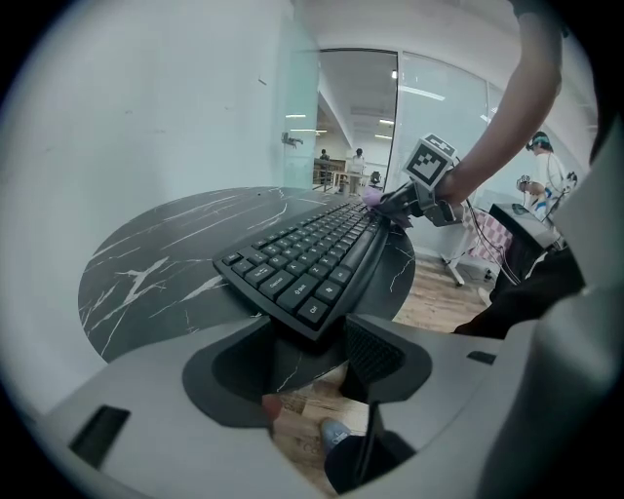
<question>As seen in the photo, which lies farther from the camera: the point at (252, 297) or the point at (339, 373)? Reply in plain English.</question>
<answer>The point at (252, 297) sits farther back.</answer>
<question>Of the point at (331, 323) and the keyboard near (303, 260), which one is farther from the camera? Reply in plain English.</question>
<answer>My answer is the keyboard near (303, 260).</answer>
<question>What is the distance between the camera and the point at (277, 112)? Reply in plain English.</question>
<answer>The camera is 34.3in from the point at (277, 112).</answer>
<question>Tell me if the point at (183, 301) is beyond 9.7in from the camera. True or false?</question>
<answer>false</answer>
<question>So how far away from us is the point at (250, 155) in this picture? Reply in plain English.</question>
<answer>About 31.1in.</answer>
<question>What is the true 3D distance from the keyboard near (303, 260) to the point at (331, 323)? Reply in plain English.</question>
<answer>Best guess: 2.7in.</answer>
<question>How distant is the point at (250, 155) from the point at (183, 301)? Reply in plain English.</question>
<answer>Looks like 37.7in.</answer>
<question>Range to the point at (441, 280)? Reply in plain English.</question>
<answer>Its depth is about 48.1in.</answer>
